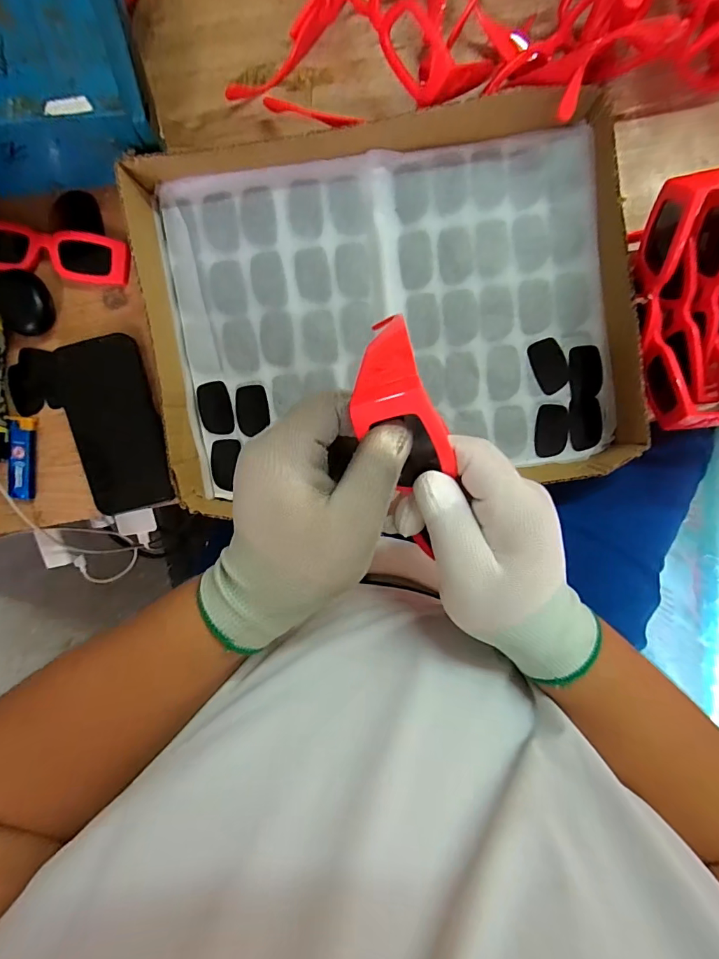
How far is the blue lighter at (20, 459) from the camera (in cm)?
44.4
